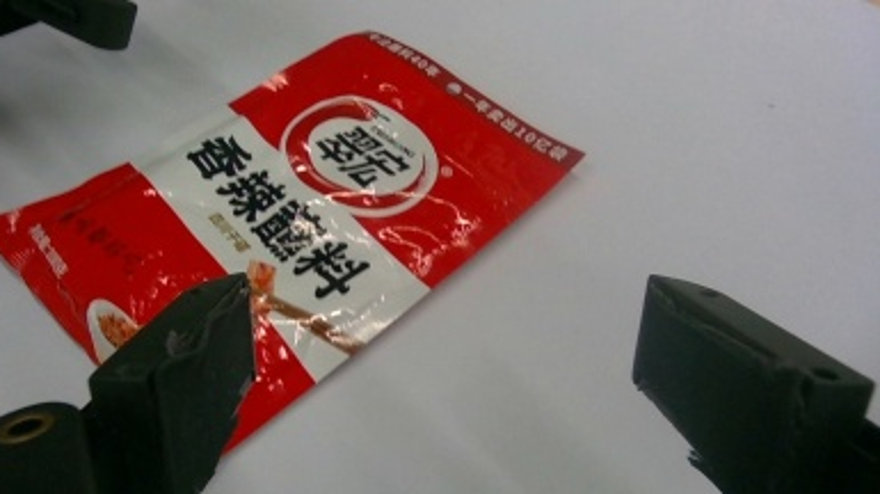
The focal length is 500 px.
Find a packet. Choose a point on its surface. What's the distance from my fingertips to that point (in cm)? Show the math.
Where the fingertips would meet: pixel (440, 302), depth ≈ 11.2 cm
Packet: pixel (339, 186), depth ≈ 22.9 cm
Ahead = object depth - fingertip depth = 22.9 - 11.2 = 11.7 cm
Right of the fingertips ≈ -3.7 cm
Down from the fingertips ≈ -4.7 cm
Straight-line distance = sqrt(ahead^2 + right^2 + down^2) = sqrt(11.7^2 + (-3.7)^2 + (-4.7)^2) = 13.1 cm
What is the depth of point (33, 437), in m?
0.058
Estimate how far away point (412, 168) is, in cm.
23.5
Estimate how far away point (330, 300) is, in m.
0.198
